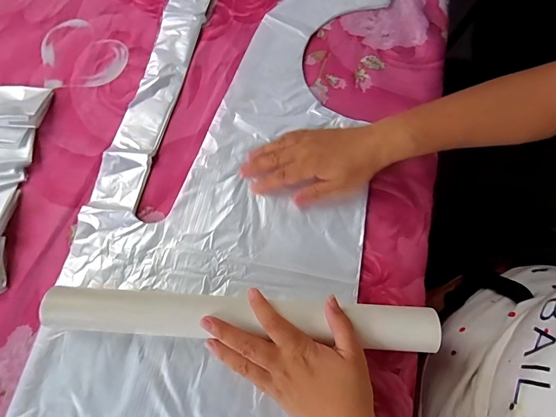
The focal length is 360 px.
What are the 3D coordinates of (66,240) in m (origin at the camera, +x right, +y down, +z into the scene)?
(-0.233, 0.035, 0.397)

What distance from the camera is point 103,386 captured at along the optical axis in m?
0.34

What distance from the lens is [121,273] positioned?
37.4 centimetres

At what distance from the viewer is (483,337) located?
0.35 metres

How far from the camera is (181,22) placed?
1.580ft

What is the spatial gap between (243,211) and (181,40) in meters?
0.25

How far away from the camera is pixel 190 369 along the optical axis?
34.5 cm

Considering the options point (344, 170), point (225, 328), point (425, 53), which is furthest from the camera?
point (425, 53)

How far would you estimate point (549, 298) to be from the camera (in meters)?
0.26

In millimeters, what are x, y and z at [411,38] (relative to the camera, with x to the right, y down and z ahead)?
(175, -223, 471)

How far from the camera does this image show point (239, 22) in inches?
19.30

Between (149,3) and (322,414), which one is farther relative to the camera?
(149,3)

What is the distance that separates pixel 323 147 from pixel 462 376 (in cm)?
26.1

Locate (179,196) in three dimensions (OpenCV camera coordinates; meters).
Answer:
(-0.112, -0.014, 0.406)

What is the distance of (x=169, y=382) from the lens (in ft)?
1.11

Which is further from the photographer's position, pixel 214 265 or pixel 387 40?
pixel 387 40

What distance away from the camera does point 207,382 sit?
1.117 ft

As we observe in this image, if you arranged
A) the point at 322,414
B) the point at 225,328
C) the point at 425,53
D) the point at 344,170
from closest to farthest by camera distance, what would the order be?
the point at 322,414 < the point at 225,328 < the point at 344,170 < the point at 425,53

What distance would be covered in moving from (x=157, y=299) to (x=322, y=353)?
16.1 cm

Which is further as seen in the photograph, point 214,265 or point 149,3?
point 149,3

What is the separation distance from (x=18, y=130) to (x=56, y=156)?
0.06 m

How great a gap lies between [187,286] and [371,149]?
0.762 feet

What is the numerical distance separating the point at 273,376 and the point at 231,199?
18.7cm
